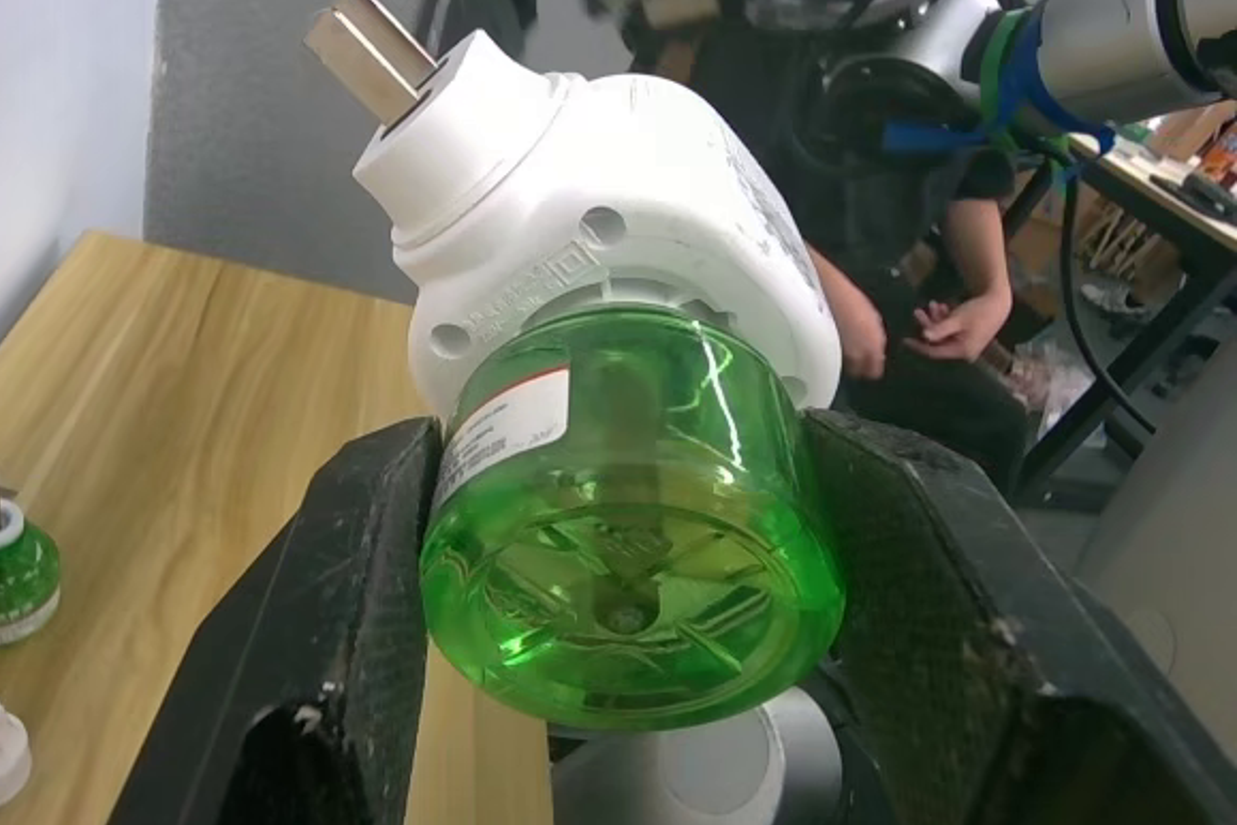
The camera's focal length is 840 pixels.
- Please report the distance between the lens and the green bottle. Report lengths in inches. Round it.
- That's 3 inches.
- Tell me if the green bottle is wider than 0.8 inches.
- Yep.
